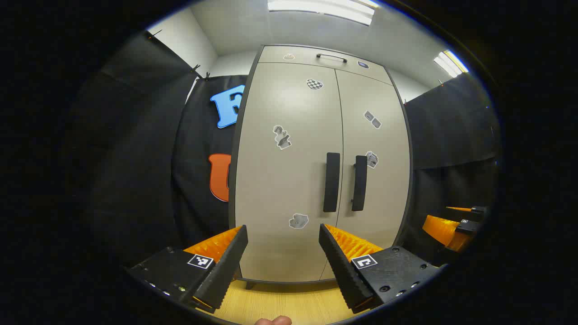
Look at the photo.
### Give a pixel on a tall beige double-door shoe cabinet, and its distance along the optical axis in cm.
column 289, row 180, 32.2 cm

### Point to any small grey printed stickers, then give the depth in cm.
column 282, row 136, 32.8 cm

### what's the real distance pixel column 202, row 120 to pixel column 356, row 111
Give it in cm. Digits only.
84.1

